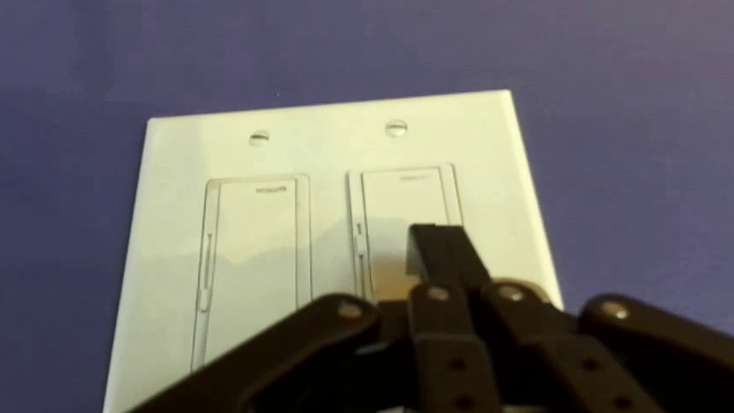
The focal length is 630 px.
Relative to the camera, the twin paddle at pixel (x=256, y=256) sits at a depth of 0.19m.
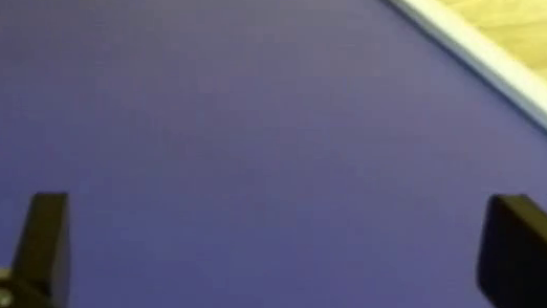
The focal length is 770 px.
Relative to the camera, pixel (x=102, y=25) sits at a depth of 0.83m.
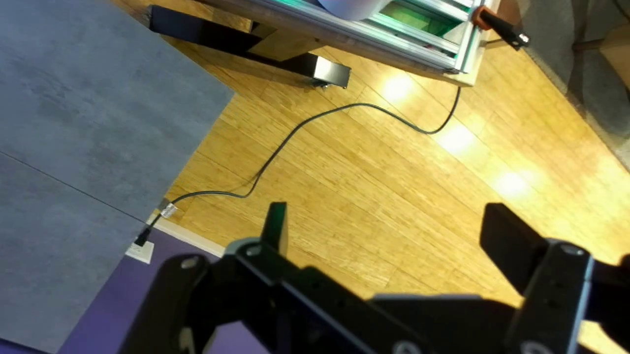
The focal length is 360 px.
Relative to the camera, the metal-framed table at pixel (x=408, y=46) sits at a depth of 0.61m.
